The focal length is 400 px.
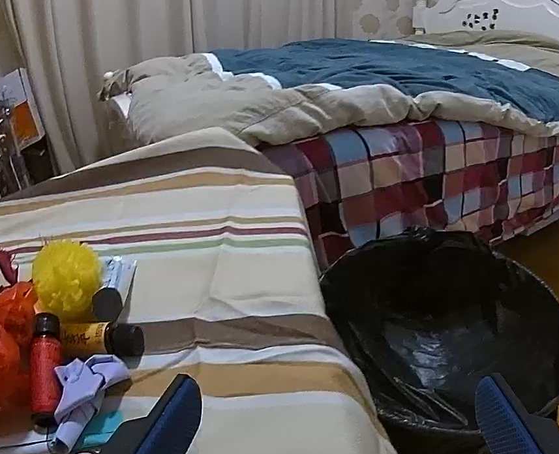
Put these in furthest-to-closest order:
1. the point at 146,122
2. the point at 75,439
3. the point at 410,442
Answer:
the point at 146,122 > the point at 410,442 > the point at 75,439

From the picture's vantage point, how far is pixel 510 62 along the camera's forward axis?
141.7 cm

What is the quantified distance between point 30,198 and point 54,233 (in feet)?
0.450

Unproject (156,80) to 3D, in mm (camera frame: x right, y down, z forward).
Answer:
(-323, -378, 955)

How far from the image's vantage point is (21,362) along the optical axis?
0.656 feet

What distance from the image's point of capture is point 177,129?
2.027 feet

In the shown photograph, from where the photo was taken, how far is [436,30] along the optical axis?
2266mm

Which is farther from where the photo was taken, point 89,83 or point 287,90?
point 89,83

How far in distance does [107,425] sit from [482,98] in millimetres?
863

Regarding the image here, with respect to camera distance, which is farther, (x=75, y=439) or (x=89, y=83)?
(x=89, y=83)

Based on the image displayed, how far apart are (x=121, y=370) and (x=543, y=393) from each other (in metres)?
0.330

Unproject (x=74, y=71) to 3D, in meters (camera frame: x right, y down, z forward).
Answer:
(-1.060, -0.806, 1.755)

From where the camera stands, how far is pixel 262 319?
258mm

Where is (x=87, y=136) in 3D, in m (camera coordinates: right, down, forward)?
(-1.024, -0.498, 1.930)

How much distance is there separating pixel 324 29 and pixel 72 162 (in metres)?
1.694

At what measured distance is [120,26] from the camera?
177.5 cm

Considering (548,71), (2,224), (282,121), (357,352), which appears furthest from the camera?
(548,71)

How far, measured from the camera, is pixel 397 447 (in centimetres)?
26.9

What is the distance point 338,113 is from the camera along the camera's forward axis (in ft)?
2.075

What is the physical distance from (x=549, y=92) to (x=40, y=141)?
83.34 inches

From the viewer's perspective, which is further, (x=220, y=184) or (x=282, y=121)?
(x=282, y=121)

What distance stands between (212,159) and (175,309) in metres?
0.248

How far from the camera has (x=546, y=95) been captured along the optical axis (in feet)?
3.090
